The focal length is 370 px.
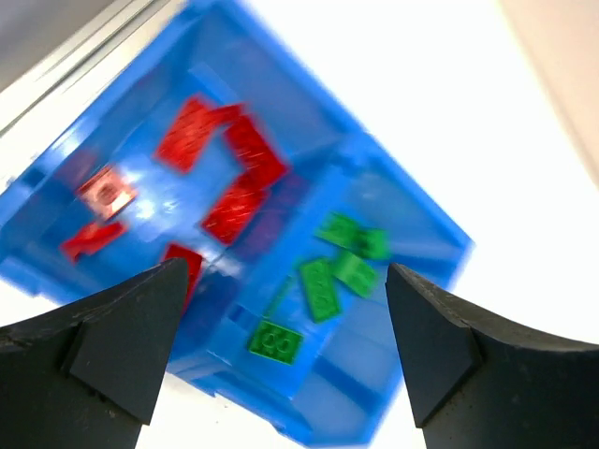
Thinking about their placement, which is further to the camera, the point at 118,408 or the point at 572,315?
the point at 572,315

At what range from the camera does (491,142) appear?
1.702 ft

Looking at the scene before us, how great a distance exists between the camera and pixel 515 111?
0.54m

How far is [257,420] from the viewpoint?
1.212 ft

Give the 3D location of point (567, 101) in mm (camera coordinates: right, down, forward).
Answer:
(405, -191, 549)

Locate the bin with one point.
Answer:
(422, 272)

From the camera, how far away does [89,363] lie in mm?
82

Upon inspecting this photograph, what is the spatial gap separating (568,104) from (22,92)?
68.8 centimetres

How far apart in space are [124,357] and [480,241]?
19.98 inches

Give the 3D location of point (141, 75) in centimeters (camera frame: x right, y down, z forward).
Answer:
(-9.5, -9.2, 22.0)

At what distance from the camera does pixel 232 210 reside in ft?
1.10

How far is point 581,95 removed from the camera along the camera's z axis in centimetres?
53.0

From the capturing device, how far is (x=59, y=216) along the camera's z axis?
0.29 metres

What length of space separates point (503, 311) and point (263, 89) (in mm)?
460

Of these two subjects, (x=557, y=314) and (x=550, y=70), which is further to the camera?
(x=557, y=314)

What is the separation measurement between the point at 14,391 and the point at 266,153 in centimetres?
30.4

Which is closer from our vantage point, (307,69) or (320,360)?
(307,69)

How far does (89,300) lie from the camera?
3.80 inches
